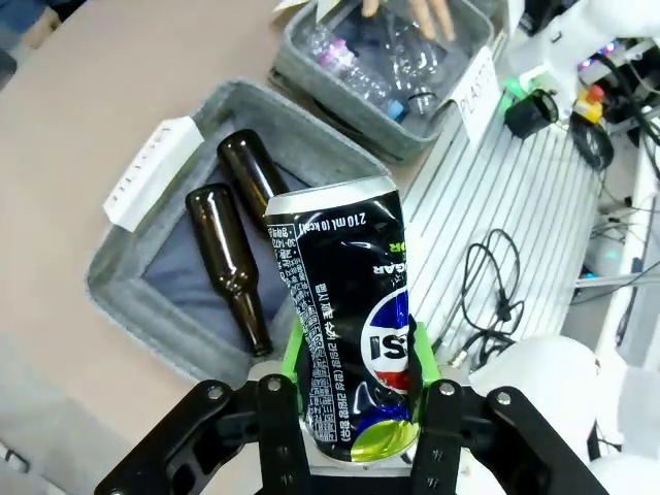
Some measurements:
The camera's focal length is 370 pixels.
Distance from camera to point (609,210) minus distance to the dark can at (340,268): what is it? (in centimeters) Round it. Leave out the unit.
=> 69
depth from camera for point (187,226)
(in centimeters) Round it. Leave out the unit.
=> 42
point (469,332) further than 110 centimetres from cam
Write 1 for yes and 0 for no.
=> 0
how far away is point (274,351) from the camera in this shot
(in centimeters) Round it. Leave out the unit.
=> 41
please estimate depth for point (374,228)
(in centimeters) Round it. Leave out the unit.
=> 11
